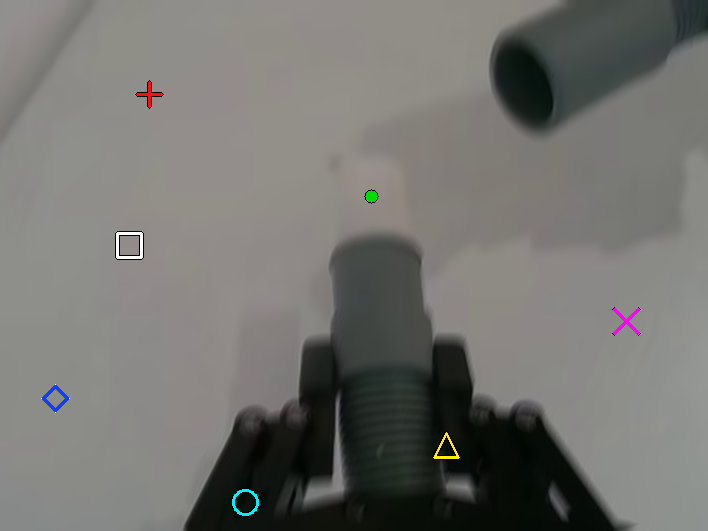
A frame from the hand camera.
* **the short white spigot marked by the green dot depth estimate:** 16.9 cm.
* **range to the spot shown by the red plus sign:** 27.2 cm.
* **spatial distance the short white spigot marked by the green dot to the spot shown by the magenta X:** 10.0 cm.
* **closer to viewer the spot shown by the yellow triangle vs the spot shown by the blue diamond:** The spot shown by the yellow triangle.
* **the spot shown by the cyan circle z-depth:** 11.7 cm.
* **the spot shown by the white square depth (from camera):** 24.1 cm.
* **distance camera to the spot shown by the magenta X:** 20.3 cm.
